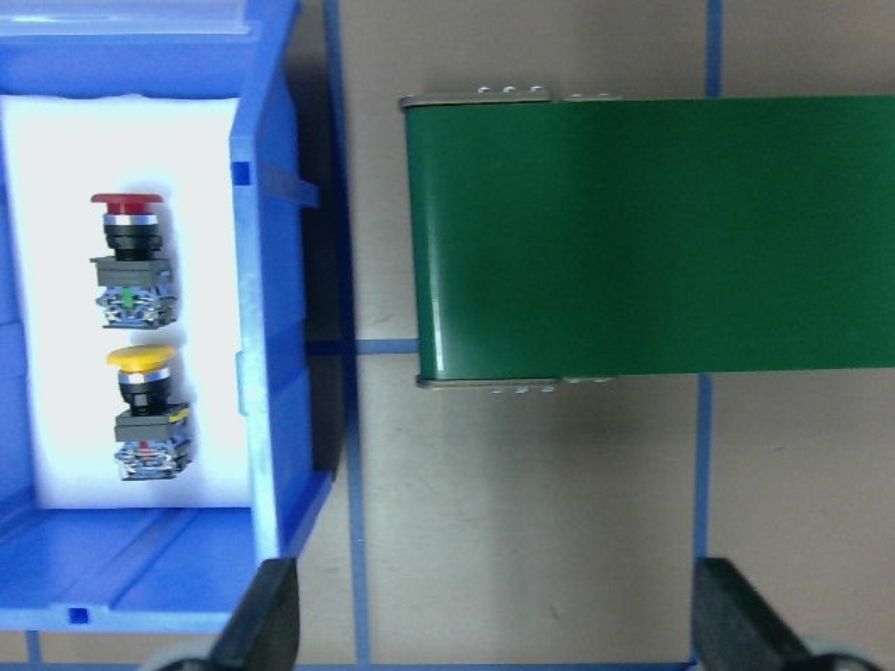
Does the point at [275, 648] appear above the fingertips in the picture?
no
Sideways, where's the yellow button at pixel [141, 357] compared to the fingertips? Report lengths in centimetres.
19.8 centimetres to the left
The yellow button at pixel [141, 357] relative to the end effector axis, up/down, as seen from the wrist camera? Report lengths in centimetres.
2.0 centimetres up
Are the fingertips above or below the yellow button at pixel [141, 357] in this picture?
below
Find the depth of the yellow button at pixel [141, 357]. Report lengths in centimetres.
38.6 centimetres
